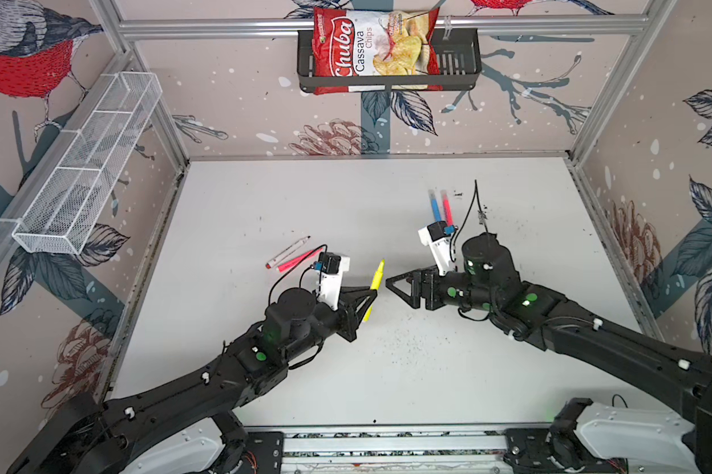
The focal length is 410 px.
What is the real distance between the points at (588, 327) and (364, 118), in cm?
80.7
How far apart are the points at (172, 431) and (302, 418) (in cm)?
34.0
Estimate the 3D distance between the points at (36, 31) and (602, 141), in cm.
135.2
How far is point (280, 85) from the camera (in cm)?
109.9
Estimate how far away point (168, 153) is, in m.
1.214
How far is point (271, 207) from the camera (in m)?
1.091
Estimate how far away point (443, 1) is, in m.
0.942
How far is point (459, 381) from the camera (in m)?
0.833
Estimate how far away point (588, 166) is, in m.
1.261
